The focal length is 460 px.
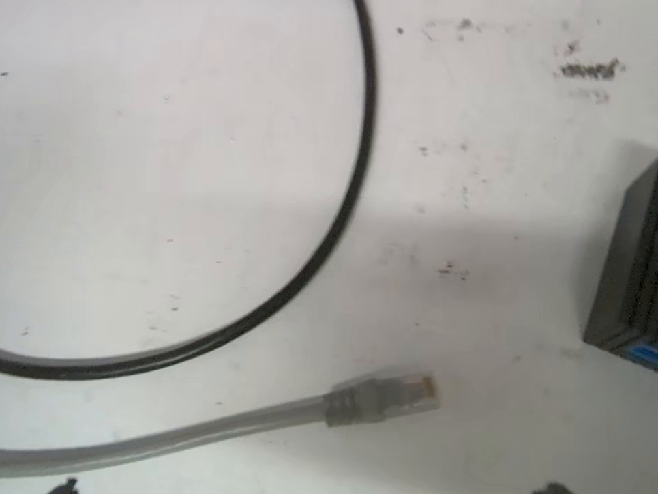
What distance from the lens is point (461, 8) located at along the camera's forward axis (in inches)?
9.63

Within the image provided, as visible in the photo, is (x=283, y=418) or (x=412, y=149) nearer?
(x=283, y=418)

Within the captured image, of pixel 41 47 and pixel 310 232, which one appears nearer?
pixel 310 232

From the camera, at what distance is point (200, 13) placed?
0.270 metres

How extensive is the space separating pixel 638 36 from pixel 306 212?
0.177m

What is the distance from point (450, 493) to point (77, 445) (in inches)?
5.94

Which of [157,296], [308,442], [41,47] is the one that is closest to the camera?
[308,442]

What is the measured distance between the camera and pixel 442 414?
0.177 meters

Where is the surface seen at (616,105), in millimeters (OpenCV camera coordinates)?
(130, -60, 214)

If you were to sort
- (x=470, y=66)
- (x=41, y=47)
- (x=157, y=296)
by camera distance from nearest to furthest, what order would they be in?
(x=157, y=296), (x=470, y=66), (x=41, y=47)

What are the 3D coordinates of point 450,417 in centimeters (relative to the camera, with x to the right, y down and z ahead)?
(4.5, 6.0, 17.6)

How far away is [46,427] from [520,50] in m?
0.274

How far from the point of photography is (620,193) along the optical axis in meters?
0.200

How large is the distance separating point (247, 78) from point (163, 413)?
0.536ft

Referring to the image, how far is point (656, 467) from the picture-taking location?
0.540ft

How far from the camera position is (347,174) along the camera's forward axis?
0.219m

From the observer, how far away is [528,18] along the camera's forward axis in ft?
0.778

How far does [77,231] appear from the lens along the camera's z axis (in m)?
0.227

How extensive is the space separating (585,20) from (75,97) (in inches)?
10.87

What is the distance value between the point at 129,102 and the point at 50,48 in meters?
0.077

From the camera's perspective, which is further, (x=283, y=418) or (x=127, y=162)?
(x=127, y=162)

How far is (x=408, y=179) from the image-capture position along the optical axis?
0.214 metres

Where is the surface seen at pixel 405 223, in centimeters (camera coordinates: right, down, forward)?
(3.3, -1.0, 20.6)
